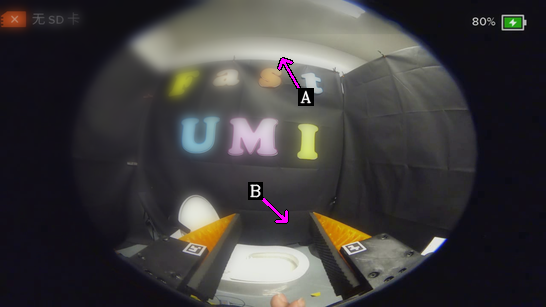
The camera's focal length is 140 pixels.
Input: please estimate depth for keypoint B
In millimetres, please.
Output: 1032 mm
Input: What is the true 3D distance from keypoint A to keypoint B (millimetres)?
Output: 1747 mm
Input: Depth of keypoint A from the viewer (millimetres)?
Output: 1036 mm
